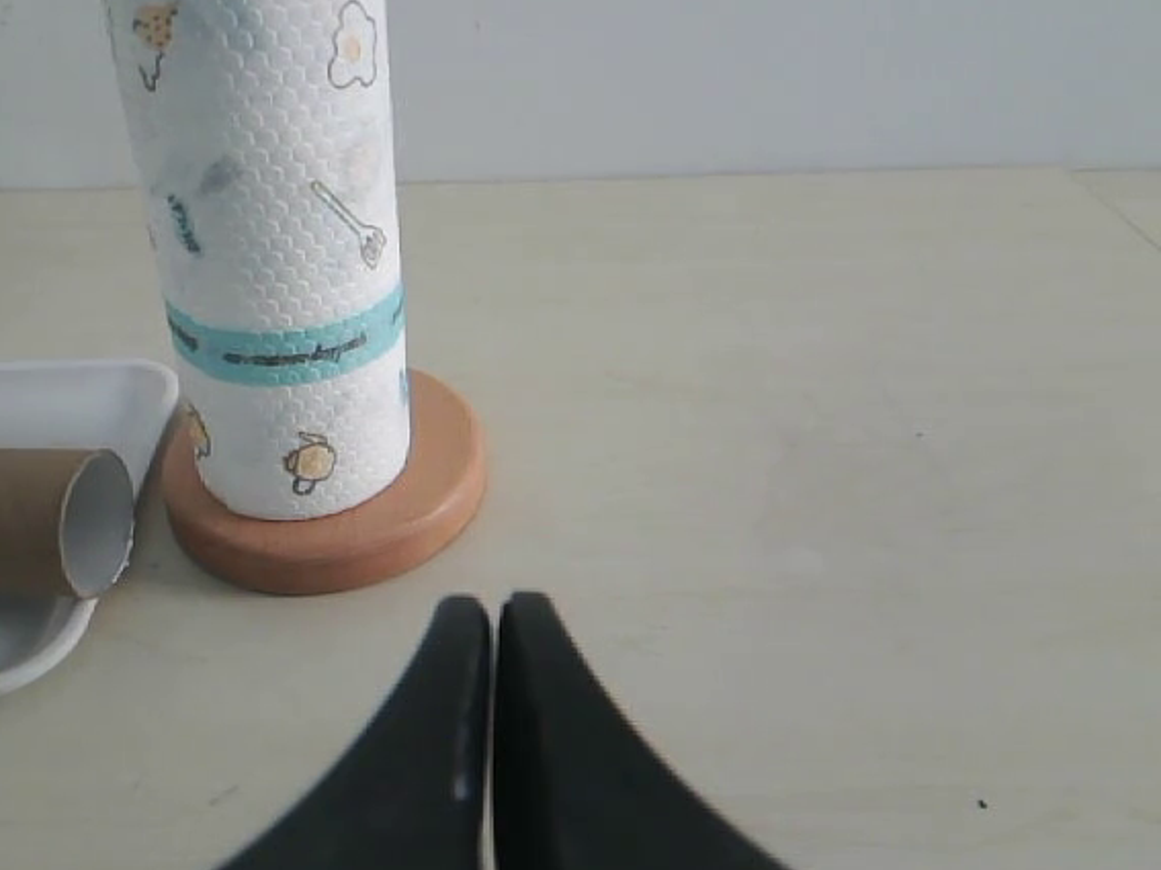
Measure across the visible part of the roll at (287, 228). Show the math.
Real size ≈ 7.5 cm
Opposite edges: (151, 237), (399, 221)
Size in the image = √((399 − 151)² + (237 − 221)²) = 249 px
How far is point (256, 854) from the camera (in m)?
0.07
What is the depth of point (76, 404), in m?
0.47
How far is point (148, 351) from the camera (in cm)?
50.6
